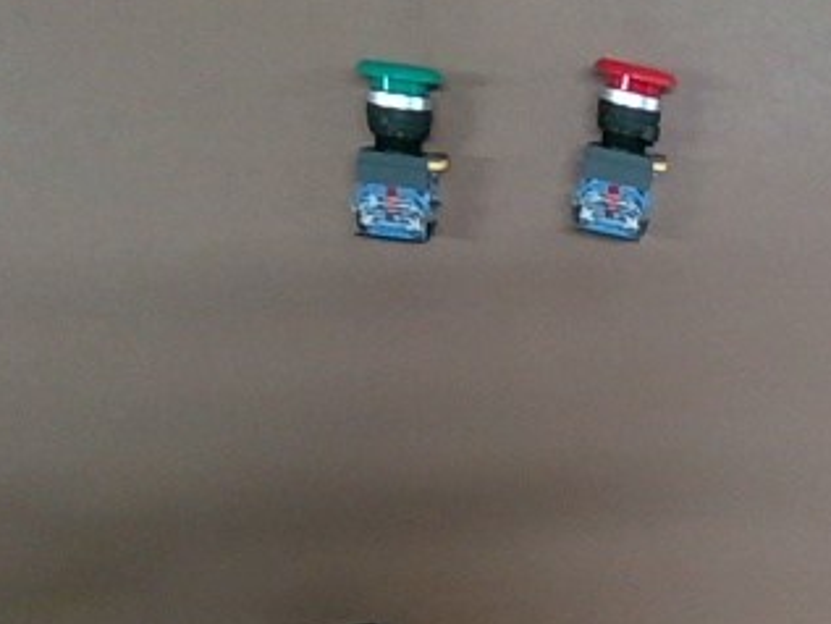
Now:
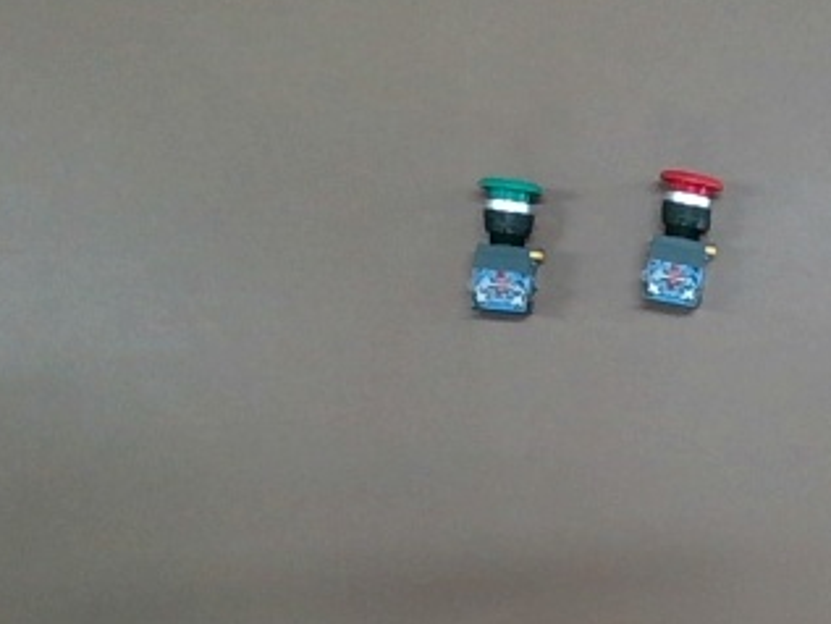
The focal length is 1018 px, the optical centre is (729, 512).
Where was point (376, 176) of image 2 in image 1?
[220, 46]
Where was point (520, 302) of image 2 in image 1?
[417, 227]
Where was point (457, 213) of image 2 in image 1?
[332, 100]
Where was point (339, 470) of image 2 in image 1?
[204, 420]
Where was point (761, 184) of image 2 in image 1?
[724, 76]
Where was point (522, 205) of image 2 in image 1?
[417, 101]
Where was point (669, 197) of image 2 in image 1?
[607, 96]
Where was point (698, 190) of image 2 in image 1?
[644, 88]
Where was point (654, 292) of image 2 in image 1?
[587, 219]
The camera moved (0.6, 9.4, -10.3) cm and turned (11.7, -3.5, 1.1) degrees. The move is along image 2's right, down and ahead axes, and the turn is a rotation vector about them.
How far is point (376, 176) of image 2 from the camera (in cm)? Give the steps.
Same point in image 1: (220, 46)
Lens distortion: small
Without the rotation = (220, 46) rotated by (-11.7, 3.5, -1.1) degrees = (320, 296)
Disparity in y = 296 - 176 = 120 px
Pixels from centre = 296 - 512 = -216 px
Depth = (focal length · move down - pixels from centre · move ahead) / disparity = (1018 · 9.4 - (-216) · (-10.3)) / 120 = (9569.2 - 2224.8) / 120 = 7344.4 / 120 = 61.2 cm
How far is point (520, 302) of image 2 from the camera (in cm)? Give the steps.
Same point in image 1: (417, 227)
Lens distortion: small
Without the rotation = (417, 227) rotated by (-11.7, 3.5, -1.1) degrees = (490, 450)
Disparity in y = 450 - 302 = 148 px
Pixels from centre = 450 - 512 = -62 px
Depth = (focal length · move down - pixels from centre · move ahead) / disparity = (1018 · 9.4 - (-62) · (-10.3)) / 148 = (9569.2 - 638.6) / 148 = 8930.6 / 148 = 60.3 cm
